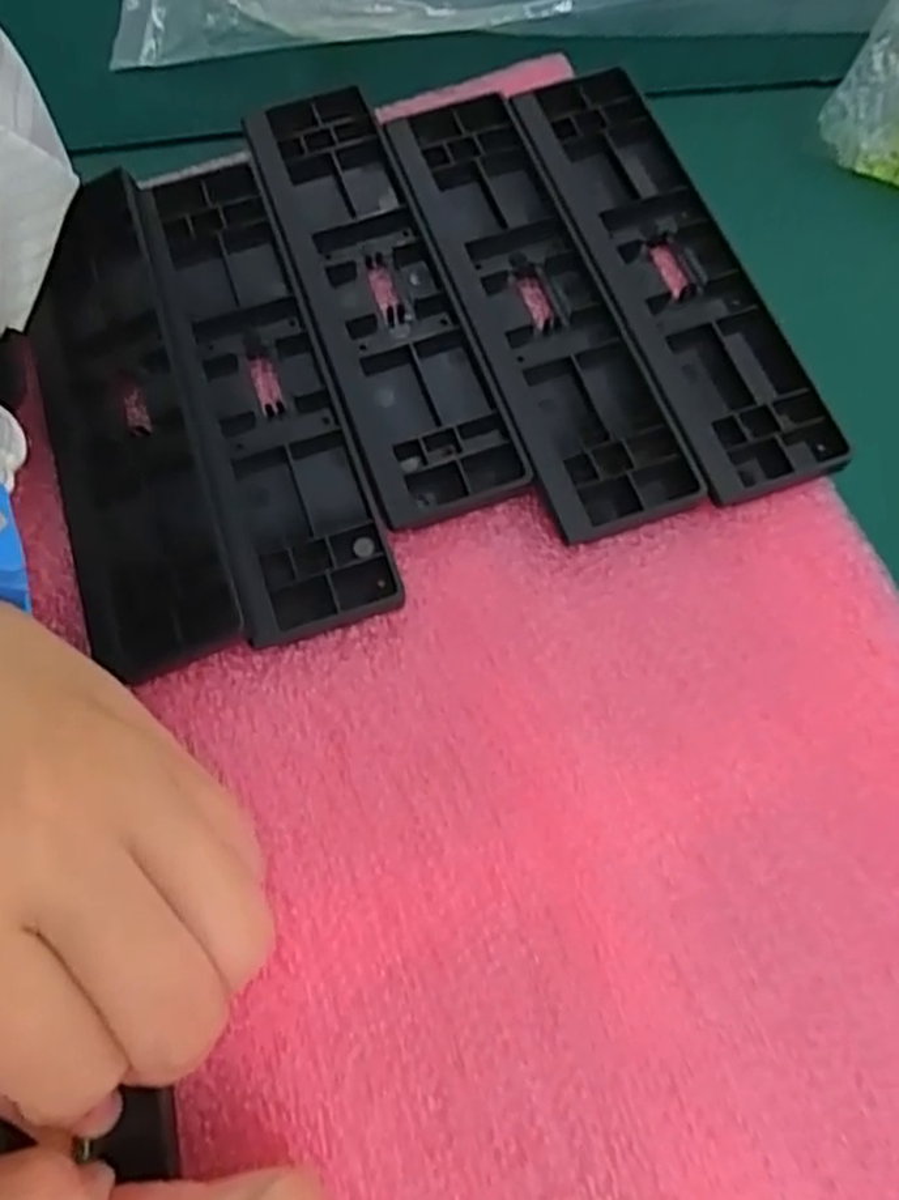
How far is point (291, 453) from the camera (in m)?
0.240
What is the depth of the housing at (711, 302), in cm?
25.8
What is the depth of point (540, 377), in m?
0.251
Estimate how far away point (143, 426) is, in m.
0.232
